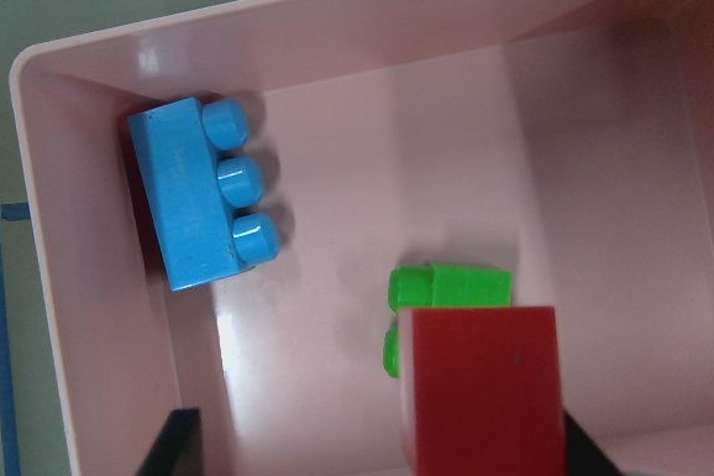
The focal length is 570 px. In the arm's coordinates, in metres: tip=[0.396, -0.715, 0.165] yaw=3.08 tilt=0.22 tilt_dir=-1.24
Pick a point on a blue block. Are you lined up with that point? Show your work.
Blue block: at (199, 187)
Going straight down, the gripper lands at: (369, 344)
Gap right in the image ~ -0.084 m
Gap up in the image ~ 0.086 m
Image right, in the arm's axes = (cos(yaw), sin(yaw)) = (cos(3.08), sin(3.08)) = (-0.998, 0.062)
Image up, in the arm's axes = (-sin(yaw), cos(yaw)) = (-0.062, -0.998)
Move = gap right * image right + gap up * image up = -0.084 * (-0.998, 0.062) + 0.086 * (-0.062, -0.998) = (0.079, -0.091) m
Target = tip + move = (0.396, -0.715) + (0.079, -0.091) = (0.475, -0.806) m
Distance to move = sqrt(0.079**2 + (-0.091)**2) = 0.121 m
Lined up (within 0.02 m)? 0.121 >= 0.02, so no
